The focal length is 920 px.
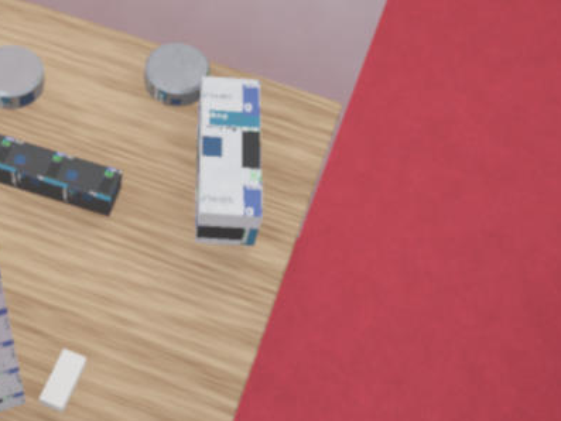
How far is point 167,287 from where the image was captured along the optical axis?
1.049 metres

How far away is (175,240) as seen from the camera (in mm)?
1083

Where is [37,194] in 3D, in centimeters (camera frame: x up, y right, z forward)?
(1.9, -29.2, 108.1)

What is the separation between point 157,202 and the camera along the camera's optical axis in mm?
1106

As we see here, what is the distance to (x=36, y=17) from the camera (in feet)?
4.028

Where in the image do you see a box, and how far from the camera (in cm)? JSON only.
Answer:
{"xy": [45, 173], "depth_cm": 105.7}

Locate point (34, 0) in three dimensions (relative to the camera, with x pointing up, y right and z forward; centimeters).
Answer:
(38.0, -44.3, 161.6)

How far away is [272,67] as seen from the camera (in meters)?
1.586

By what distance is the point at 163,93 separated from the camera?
116.3 centimetres

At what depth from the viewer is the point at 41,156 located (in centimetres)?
106.9

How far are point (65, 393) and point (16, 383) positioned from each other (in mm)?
68

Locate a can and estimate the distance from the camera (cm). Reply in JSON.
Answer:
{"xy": [10, 76], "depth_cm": 112.5}

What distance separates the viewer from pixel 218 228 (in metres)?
1.058
